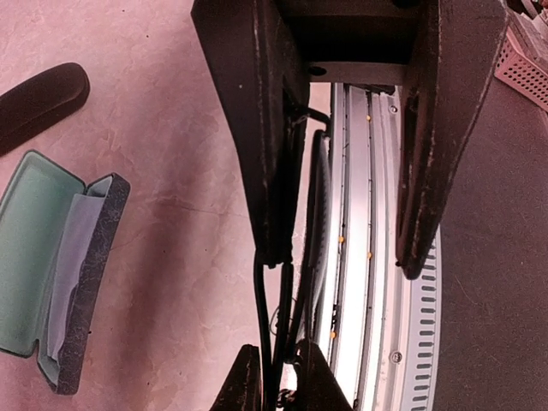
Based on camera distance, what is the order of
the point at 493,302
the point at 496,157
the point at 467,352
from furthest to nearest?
the point at 496,157 > the point at 493,302 > the point at 467,352

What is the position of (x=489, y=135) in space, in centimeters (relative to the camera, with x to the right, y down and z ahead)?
(32.6, -10.7, 37.1)

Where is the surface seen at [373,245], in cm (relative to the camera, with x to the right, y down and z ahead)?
(9.2, 3.7, 27.1)

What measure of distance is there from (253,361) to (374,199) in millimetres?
241

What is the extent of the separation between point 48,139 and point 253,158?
11.59 inches

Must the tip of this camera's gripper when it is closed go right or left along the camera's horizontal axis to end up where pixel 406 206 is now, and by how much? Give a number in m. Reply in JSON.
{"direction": "right", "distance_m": 0.031}

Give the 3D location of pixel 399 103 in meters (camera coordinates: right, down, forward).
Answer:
(0.157, -0.130, 0.345)

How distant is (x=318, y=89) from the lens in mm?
332

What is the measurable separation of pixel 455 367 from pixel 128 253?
32.7cm

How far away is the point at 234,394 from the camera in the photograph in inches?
2.53

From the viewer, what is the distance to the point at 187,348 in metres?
0.210

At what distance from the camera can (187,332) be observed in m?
0.215

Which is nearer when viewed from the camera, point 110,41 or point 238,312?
point 238,312

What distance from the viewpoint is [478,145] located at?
0.355 metres

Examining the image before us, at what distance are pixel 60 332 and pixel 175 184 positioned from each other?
157 millimetres

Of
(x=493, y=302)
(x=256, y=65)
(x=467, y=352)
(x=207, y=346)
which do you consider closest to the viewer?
(x=256, y=65)

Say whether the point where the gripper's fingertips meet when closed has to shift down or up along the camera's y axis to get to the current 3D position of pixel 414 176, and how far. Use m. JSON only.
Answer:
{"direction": "up", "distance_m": 0.058}

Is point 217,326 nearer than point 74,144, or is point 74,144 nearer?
point 217,326

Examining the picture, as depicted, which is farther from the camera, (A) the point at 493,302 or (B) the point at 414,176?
(A) the point at 493,302

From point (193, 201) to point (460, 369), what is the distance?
12.20 inches

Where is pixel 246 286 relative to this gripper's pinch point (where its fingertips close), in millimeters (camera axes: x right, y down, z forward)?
(-24, 14, 143)

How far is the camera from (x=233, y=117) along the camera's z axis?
0.068 meters

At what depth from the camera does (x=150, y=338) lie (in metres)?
0.207

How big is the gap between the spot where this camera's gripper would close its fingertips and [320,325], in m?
0.154

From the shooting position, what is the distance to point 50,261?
0.197m

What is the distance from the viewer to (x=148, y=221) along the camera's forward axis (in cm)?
24.0

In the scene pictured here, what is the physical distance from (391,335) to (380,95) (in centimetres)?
27.5
